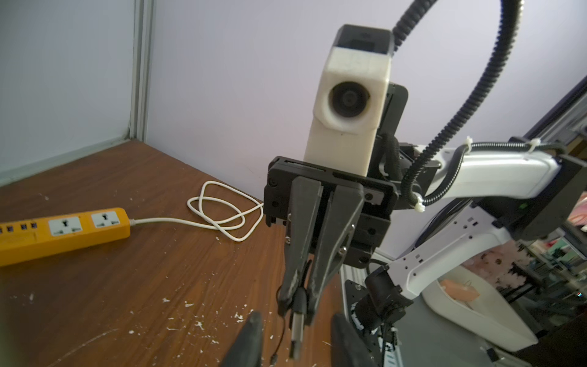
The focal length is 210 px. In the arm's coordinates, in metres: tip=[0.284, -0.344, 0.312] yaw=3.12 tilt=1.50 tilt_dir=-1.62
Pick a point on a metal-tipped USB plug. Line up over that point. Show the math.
Metal-tipped USB plug: at (297, 332)
Going straight down, the gripper lands at: (294, 316)
Error right in the picture: about 0.002 m
Error up in the picture: about -0.007 m
Picture right, in the arm's axes = (cos(yaw), sin(yaw)) = (cos(3.12), sin(3.12)) = (-1.000, 0.022)
Picture up, in the arm's axes = (-sin(yaw), cos(yaw)) = (-0.022, -1.000)
Move = error right * picture right + error up * picture up = 0.002 * (-1.000, 0.022) + (-0.007) * (-0.022, -1.000) = (-0.002, 0.007) m
Goal = tip + move = (0.284, -0.344) + (-0.002, 0.007) = (0.282, -0.337) m
Distance to move = sqrt((-0.002)^2 + 0.007^2) = 0.007 m
Lined up to begin with (within 0.02 m)? 0.007 < 0.02, so yes
